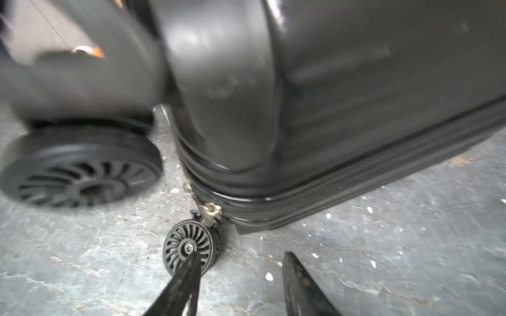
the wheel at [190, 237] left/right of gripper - left
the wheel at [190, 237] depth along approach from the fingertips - 6.3 centimeters
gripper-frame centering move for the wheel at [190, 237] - left: 5.6 centimeters / down: 5.9 centimeters
